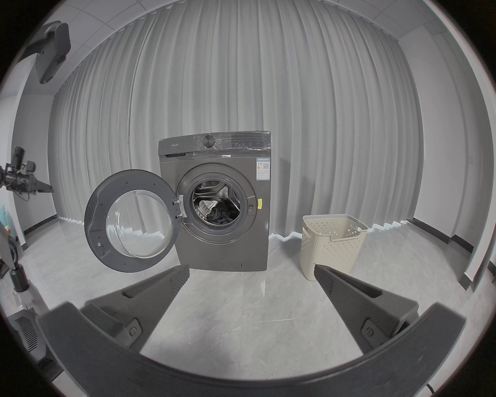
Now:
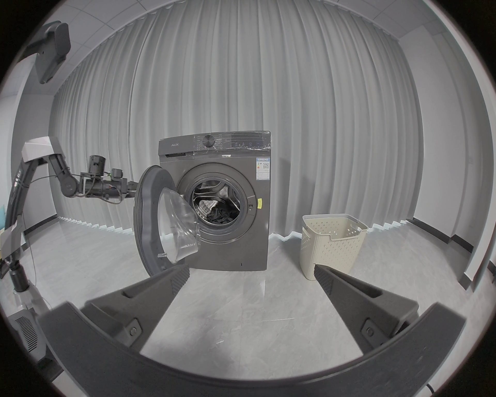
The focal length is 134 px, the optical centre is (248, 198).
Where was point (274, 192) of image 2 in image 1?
[274, 193]
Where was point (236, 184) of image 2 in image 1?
[236, 185]
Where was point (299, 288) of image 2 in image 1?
[299, 289]
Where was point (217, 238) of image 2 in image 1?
[217, 238]
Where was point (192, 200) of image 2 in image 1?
[191, 200]
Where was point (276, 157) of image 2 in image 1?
[276, 157]
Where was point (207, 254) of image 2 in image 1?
[207, 255]
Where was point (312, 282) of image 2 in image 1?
[312, 283]
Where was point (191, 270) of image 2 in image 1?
[191, 270]
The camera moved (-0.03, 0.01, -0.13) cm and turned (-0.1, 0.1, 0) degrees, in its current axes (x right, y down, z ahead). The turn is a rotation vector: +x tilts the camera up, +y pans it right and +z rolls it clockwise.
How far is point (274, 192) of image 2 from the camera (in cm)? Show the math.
In image 1: (274, 193)
Lens distortion: small
Without the rotation = (274, 193) rotated by (0.1, -0.1, 0) degrees = (274, 193)
Parallax in y = 193 - 192 = 1 px, too small to triangulate
Depth ≈ 113.4 cm
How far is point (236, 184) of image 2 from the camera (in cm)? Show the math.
In image 1: (236, 185)
Lens distortion: small
Without the rotation = (236, 185) rotated by (0.1, -0.1, 0) degrees = (236, 185)
Parallax in y = 185 - 184 = 1 px, too small to triangulate
Depth ≈ 67.6 cm
